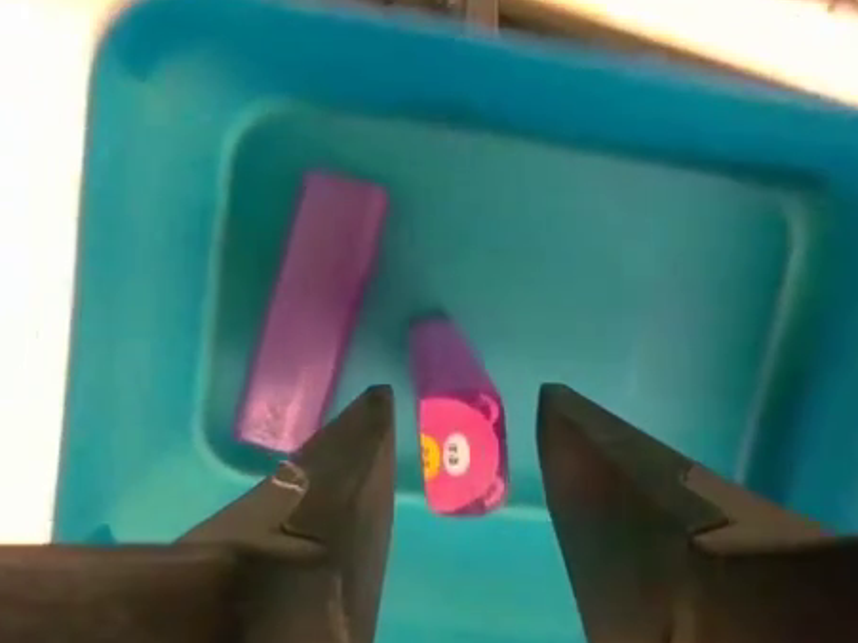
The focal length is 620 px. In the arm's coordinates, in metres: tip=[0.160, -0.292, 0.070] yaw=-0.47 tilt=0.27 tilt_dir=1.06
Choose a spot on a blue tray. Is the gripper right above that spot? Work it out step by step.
Blue tray: pixel (725, 252)
Spot straight below the gripper: (480, 415)
Gap right in the image ≈ 0.080 m
Gap up in the image ≈ 0.030 m
Image right, in the arm's axes = (cos(yaw), sin(yaw)) = (cos(-0.47), sin(-0.47)) = (0.892, -0.453)
Image up, in the arm's axes = (-sin(yaw), cos(yaw)) = (0.453, 0.892)
Move = gap right × image right + gap up × image up = 0.080 × (0.892, -0.453) + 0.030 × (0.453, 0.892) = (0.085, -0.009) m
Target = tip + move = (0.160, -0.292) + (0.085, -0.009) = (0.245, -0.301) m
Distance to move = √(0.085² + (-0.009)²) = 0.085 m
Lined up (within 0.02 m)? 0.085 ≥ 0.02, so no
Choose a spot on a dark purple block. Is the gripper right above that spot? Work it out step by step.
Dark purple block: pixel (330, 259)
Spot straight below the gripper: (480, 415)
Gap right in the image ≈ -0.035 m
Gap up in the image ≈ 0.027 m
Image right, in the arm's axes = (cos(yaw), sin(yaw)) = (cos(-0.47), sin(-0.47)) = (0.892, -0.453)
Image up, in the arm's axes = (-sin(yaw), cos(yaw)) = (0.453, 0.892)
Move = gap right × image right + gap up × image up = -0.035 × (0.892, -0.453) + 0.027 × (0.453, 0.892) = (-0.019, 0.040) m
Target = tip + move = (0.160, -0.292) + (-0.019, 0.040) = (0.141, -0.252) m
Distance to move = √((-0.019)² + 0.040²) = 0.044 m
Lined up (within 0.02 m)? 0.044 ≥ 0.02, so no
